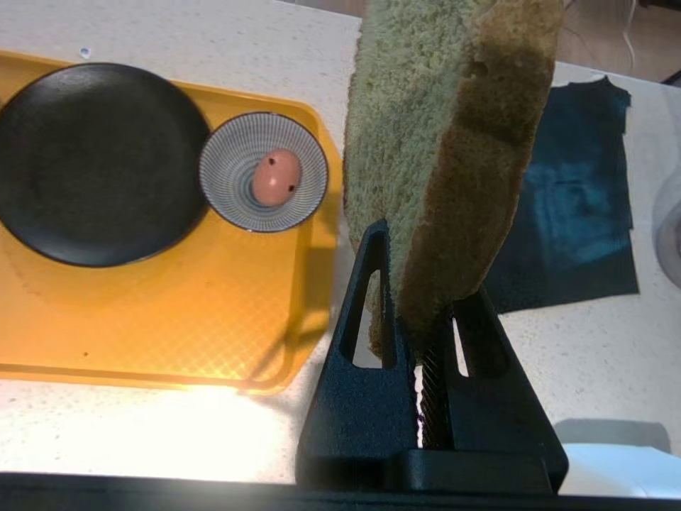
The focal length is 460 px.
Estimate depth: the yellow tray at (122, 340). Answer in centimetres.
42.4 centimetres

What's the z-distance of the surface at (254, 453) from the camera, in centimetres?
42.5 centimetres

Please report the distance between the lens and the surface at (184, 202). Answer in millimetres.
429 millimetres

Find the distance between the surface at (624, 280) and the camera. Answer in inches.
19.4 inches

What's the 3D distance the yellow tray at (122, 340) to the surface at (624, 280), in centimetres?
52.0 centimetres

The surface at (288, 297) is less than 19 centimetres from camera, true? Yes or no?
No

